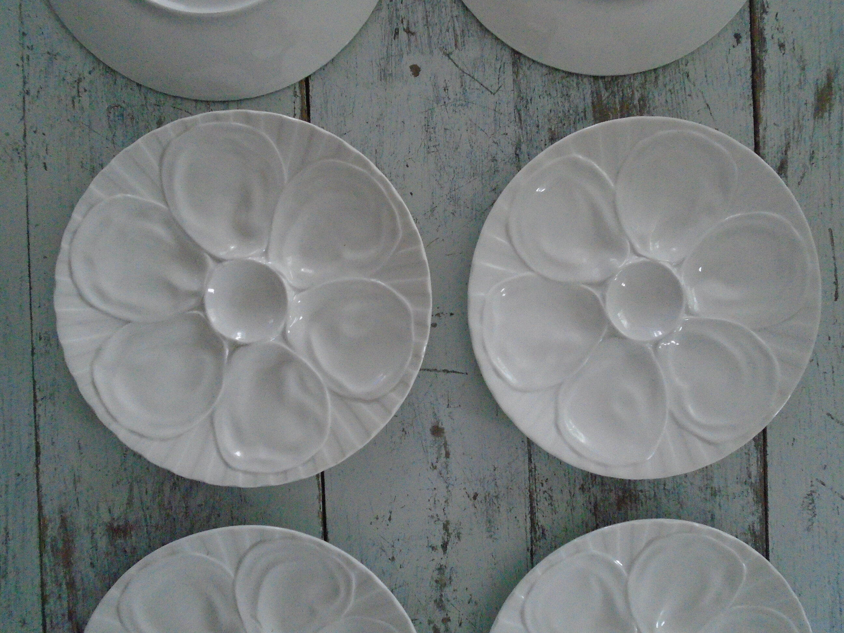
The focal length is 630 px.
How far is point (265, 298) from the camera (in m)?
0.413
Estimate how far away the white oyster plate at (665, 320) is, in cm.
44.1
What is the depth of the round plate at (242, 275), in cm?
42.6
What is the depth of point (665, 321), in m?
0.428
